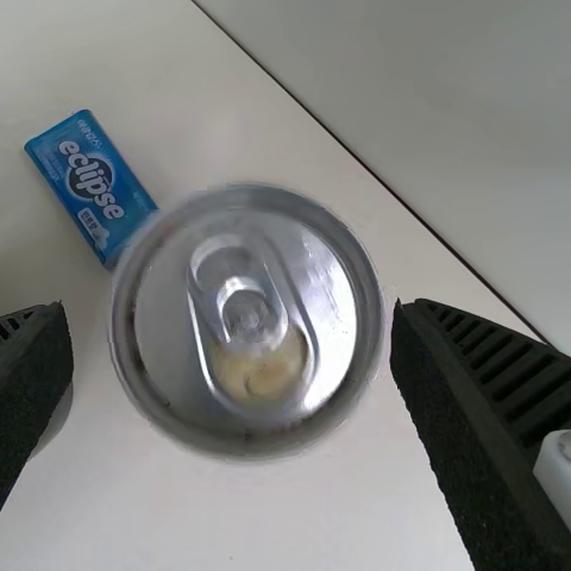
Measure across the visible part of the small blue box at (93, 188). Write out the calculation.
Real span ≈ 3.7 cm
Opposite edges: (66, 207), (128, 165)
Span in the image = √((128 − 66)² + (207 − 165)²) = 75 px
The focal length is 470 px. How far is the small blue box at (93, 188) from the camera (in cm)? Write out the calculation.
Distance from the camera = focal length × real span / span in the image = 470 × 3.7 / 75 = 23.2 cm
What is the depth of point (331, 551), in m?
0.230
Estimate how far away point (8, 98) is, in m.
0.260
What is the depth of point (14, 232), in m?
0.247
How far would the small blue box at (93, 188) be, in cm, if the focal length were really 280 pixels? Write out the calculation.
Distance from the camera = focal length × real span / span in the image = 280 × 3.7 / 75 = 13.8 cm
